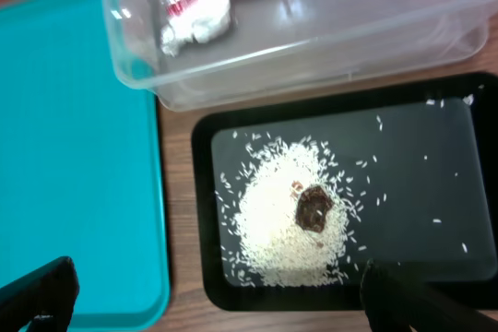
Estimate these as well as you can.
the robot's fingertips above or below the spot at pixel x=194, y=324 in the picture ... above
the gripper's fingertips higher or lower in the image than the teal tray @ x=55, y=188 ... lower
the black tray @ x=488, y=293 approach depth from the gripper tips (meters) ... 0.112
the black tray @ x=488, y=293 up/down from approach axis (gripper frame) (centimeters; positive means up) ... -13.1
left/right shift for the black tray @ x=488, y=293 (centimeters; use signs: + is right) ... 22.6
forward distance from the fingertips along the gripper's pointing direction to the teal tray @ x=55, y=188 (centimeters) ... 25.2
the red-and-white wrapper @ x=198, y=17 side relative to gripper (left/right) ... left
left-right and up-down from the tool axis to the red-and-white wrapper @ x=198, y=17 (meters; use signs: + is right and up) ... [-0.021, 0.081]
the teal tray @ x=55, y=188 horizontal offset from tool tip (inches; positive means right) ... -8.0
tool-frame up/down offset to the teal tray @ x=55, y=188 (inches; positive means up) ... -4.3
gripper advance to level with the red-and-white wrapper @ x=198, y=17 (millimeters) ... 266
